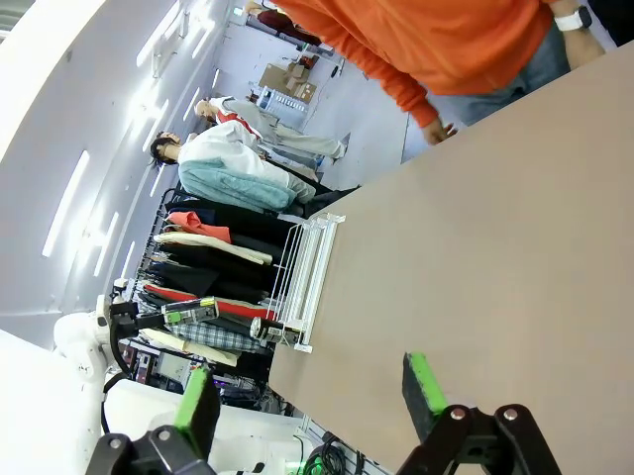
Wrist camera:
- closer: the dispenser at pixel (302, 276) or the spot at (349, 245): spot at (349, 245)
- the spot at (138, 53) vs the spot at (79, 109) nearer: spot at (79, 109)
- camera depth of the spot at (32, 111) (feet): 6
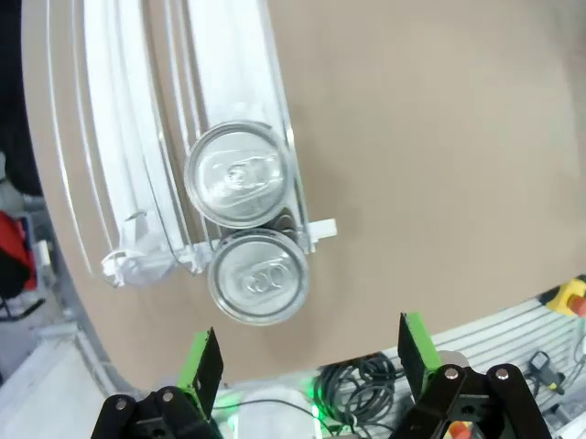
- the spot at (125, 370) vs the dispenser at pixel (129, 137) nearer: dispenser at pixel (129, 137)
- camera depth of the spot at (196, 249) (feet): 1
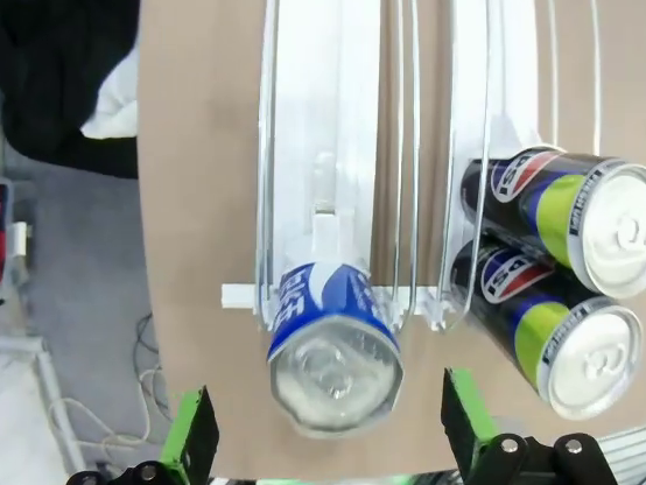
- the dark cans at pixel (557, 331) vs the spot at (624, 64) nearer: dark cans at pixel (557, 331)
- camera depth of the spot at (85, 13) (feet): 2
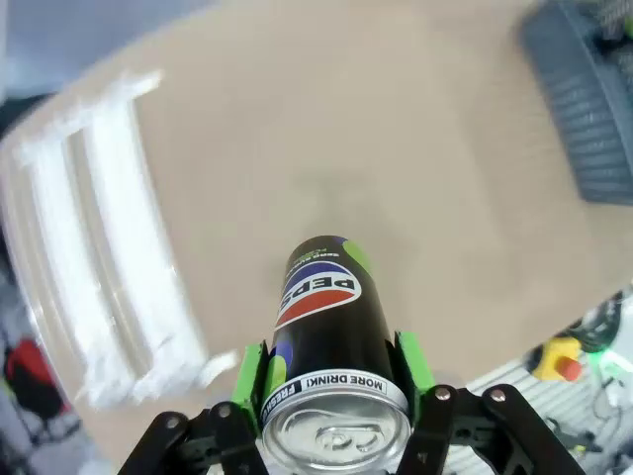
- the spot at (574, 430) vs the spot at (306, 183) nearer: spot at (306, 183)
